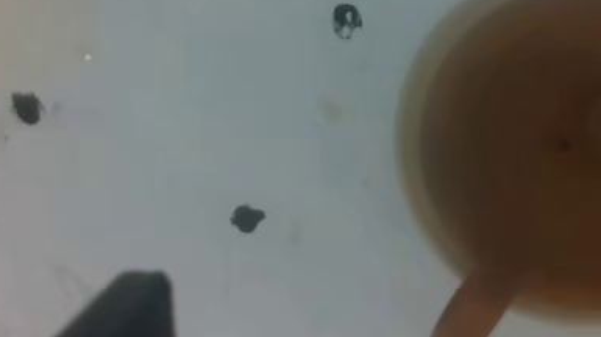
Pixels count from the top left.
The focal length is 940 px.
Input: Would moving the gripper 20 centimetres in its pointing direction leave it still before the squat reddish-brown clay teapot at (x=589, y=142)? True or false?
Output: false
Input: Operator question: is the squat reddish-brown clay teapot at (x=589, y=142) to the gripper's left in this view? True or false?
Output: false
